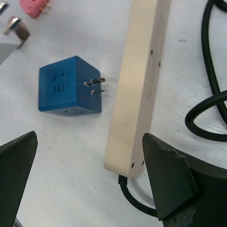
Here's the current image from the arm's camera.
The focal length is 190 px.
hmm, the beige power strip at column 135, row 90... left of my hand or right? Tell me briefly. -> Right, as far as I can tell.
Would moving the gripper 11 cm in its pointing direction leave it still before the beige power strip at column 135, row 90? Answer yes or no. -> no
